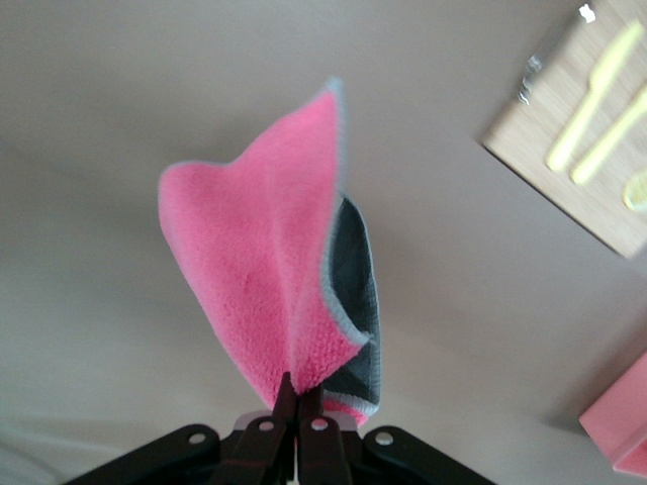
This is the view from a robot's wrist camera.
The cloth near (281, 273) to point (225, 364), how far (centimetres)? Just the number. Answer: 44.1
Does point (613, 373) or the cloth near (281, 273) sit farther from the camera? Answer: point (613, 373)
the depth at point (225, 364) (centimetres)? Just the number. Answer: 56.7
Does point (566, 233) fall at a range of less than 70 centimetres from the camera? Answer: Yep
